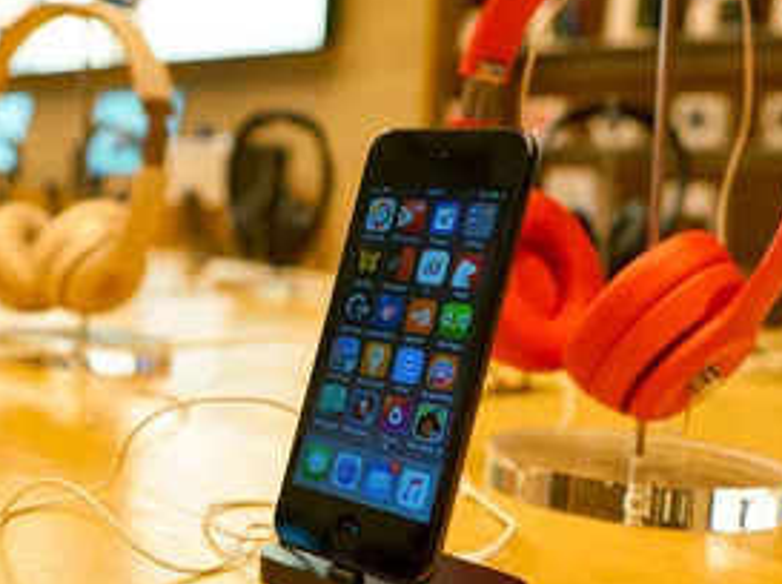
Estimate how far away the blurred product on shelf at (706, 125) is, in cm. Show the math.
Edges: (670, 121), (733, 121)
Real size parallel to the image plane ≈ 13.1 cm
Apparent size = 733 − 670 = 63 px
Focal length ≈ 1180 px
Distance from the camera = focal length × real size ÷ apparent size = 1180 × 13.1 ÷ 63 = 245.4 cm
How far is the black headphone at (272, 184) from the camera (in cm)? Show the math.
Edges: (280, 108), (280, 267)
Real size parallel to the image plane ≈ 26.0 cm
Apparent size = 267 − 108 = 159 px
Distance from the camera = focal length × real size ÷ apparent size = 1180 × 26.0 ÷ 159 = 193.0 cm
